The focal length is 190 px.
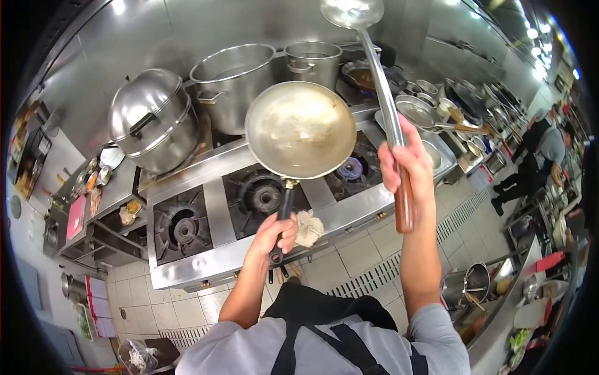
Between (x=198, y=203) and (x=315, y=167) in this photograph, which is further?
(x=198, y=203)

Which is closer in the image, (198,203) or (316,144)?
(316,144)

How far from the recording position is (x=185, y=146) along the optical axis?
725 millimetres

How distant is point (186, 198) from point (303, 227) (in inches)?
21.61

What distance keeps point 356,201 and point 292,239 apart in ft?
1.48

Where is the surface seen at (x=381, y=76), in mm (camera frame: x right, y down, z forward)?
(133, -184, 270)

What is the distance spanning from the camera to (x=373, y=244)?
1.40m

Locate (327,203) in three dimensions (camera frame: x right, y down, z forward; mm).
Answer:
(108, 80, 859)

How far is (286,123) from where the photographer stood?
0.55 m

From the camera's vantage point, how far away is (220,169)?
2.718ft

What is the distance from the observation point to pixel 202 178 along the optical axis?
80.9cm

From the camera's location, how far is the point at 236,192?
766 mm

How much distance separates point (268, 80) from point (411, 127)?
0.62m

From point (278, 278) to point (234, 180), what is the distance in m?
0.76

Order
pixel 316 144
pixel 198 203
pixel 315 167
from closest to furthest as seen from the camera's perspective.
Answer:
pixel 315 167 < pixel 316 144 < pixel 198 203

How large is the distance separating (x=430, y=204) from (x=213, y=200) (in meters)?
0.76

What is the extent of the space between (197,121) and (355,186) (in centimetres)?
77.4

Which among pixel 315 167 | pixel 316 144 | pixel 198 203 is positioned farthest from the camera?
pixel 198 203

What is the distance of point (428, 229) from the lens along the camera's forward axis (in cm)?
26.7

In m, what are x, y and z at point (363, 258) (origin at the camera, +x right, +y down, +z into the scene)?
(0.467, 0.568, 1.368)

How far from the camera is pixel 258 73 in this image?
639 millimetres

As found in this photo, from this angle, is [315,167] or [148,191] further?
[148,191]

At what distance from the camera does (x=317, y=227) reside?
661 millimetres
